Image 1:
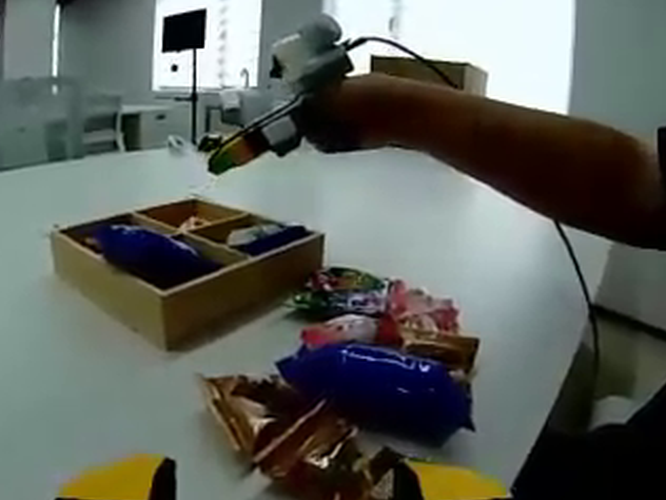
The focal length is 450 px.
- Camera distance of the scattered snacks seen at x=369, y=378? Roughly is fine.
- 244 millimeters
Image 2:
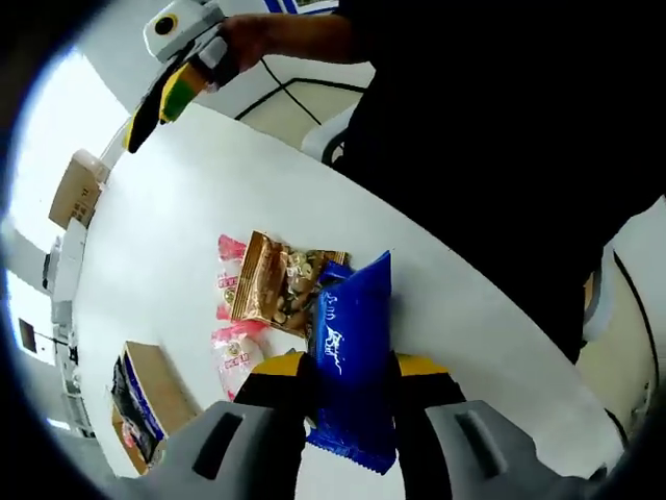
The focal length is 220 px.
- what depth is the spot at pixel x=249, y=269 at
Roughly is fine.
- 141 millimeters
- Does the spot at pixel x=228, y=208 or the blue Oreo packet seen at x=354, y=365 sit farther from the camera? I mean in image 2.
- the spot at pixel x=228, y=208
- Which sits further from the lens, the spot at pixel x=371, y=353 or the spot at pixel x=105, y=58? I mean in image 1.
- the spot at pixel x=105, y=58
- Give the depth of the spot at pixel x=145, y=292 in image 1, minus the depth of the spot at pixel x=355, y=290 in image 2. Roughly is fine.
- 196 millimeters
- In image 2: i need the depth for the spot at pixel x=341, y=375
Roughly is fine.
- 85 millimeters
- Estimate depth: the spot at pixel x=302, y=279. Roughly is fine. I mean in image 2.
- 140 millimeters
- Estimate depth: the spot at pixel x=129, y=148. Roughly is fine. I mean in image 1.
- 3218 millimeters
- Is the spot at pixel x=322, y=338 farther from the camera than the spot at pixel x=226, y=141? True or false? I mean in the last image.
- false
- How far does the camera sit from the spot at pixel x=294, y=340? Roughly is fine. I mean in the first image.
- 340 millimeters
